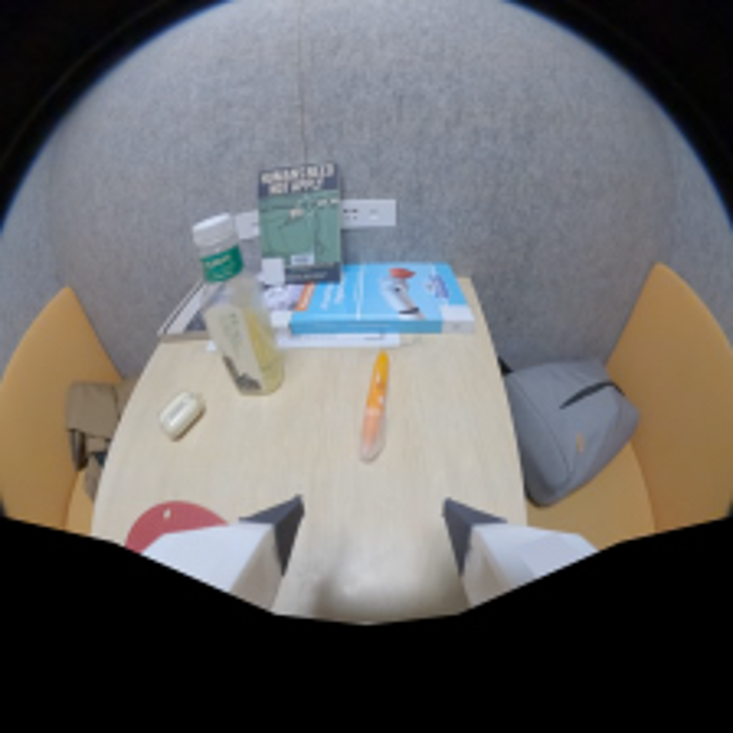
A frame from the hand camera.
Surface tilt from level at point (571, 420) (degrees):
14°
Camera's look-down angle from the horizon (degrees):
44°
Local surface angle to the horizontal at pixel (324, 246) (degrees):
74°
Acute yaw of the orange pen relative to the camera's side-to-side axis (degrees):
83°
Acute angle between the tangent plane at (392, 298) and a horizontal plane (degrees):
1°
